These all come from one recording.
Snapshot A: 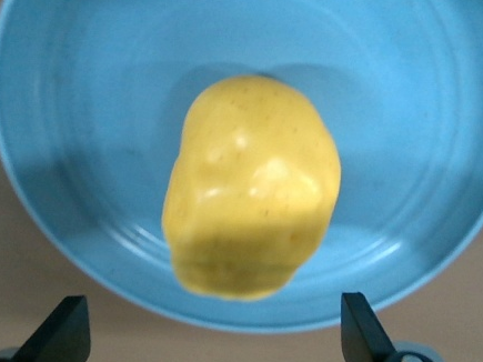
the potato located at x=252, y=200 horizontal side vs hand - right
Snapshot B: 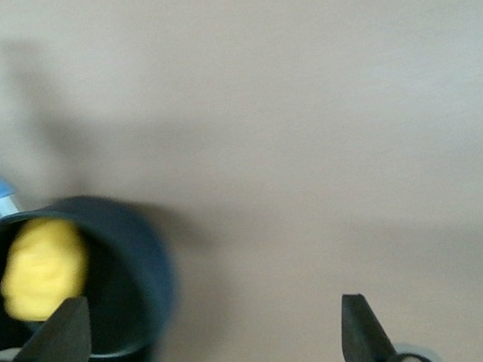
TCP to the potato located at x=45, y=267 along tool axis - 15.1 cm
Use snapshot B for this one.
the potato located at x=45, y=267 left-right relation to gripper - left
